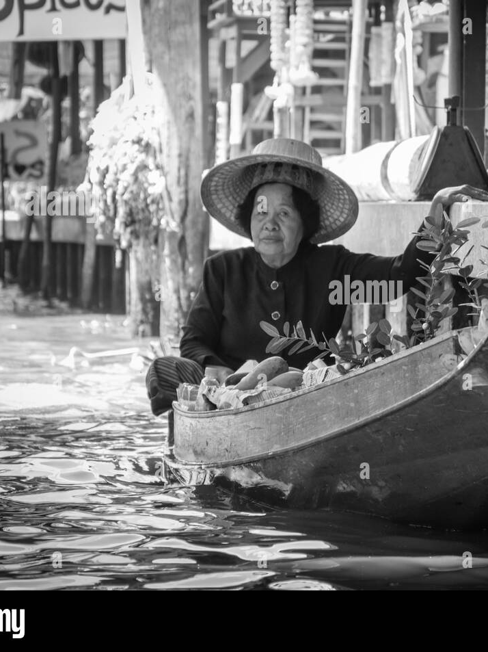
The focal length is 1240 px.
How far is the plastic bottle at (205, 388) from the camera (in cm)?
498.4
